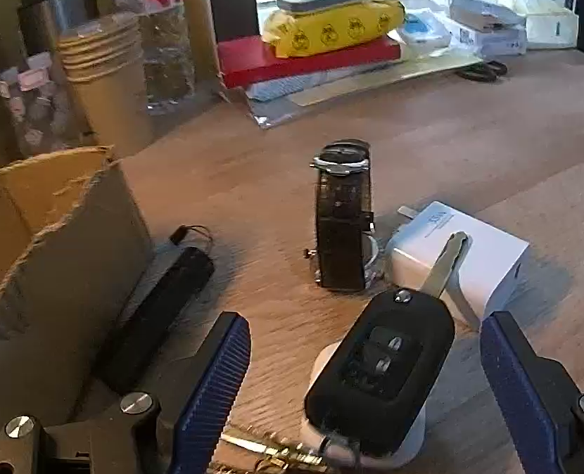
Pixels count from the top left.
**Question:** How far away from the viewer does point (x=368, y=65) sit?
A. 177 millimeters B. 269 millimeters C. 408 millimeters
**Answer:** C.

**Question:** What's the depth of point (x=341, y=454) in this frame?
A. 279 millimeters B. 132 millimeters
**Answer:** B.

**Question:** 200 millimeters: is point (x=202, y=445) farther than that from the camera?
A. Yes B. No
**Answer:** B.

**Question:** Find the depth of point (x=376, y=188).
A. 90 millimeters B. 276 millimeters C. 158 millimeters
**Answer:** B.

**Question:** How far back from the lens is point (x=537, y=420)?
A. 70 millimeters B. 110 millimeters C. 268 millimeters D. 172 millimeters
**Answer:** A.

**Question:** How far does point (x=491, y=20) sit from point (x=376, y=188)?
A. 61 millimeters B. 287 millimeters C. 172 millimeters D. 103 millimeters
**Answer:** B.

